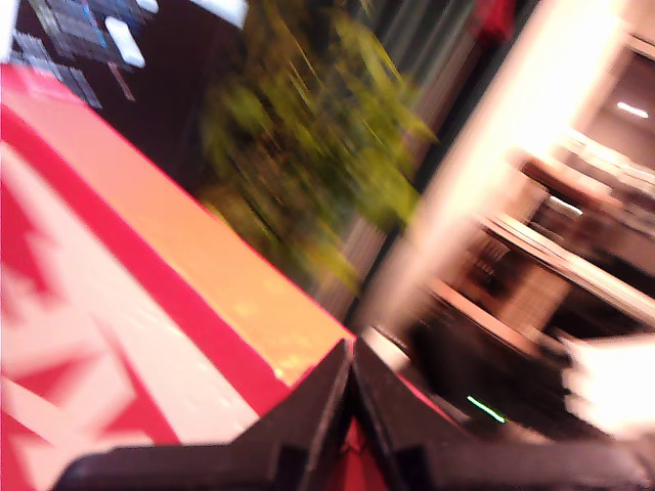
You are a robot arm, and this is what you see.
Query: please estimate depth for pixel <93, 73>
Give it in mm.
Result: Maybe 377 millimeters.
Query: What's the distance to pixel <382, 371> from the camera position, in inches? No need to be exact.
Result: I'd say 4 inches.
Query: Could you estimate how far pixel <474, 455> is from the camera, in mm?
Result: I'd say 55 millimeters.
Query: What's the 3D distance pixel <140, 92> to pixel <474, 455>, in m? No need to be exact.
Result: Somewhere around 0.44 meters.
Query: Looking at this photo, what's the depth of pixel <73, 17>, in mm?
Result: Around 348 millimeters.
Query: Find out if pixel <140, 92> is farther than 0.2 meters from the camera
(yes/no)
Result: yes
